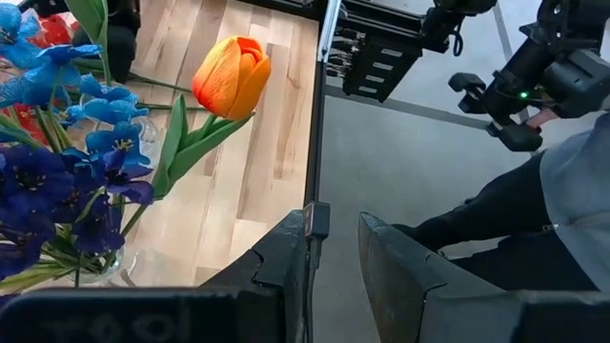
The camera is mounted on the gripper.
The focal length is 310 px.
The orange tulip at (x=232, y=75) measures 3.1 centimetres across.
